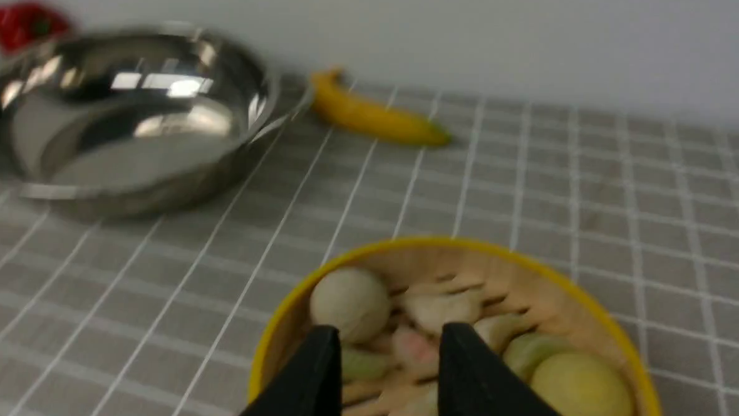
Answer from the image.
So how far away from us is the pot @ [114, 126] in this picture? Measure in mm. Return JSON.
Answer:
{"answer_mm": 547}
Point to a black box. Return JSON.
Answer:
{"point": null}
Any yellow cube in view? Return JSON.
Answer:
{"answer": false}
